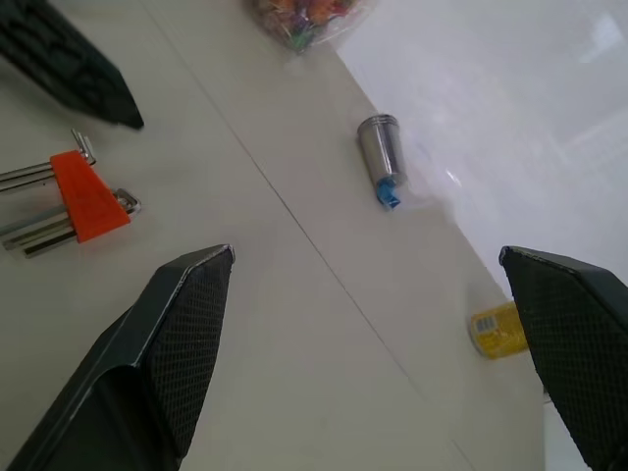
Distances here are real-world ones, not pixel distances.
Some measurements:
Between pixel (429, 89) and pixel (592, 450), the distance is 27.8 inches.
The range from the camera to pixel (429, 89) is 27.1 inches.
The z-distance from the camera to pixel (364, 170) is 22.0 inches.
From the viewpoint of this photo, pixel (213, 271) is 3.4 inches away.
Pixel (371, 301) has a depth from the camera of 16.5 inches.
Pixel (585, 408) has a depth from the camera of 2.7 inches.
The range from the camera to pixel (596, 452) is 2.7 inches.
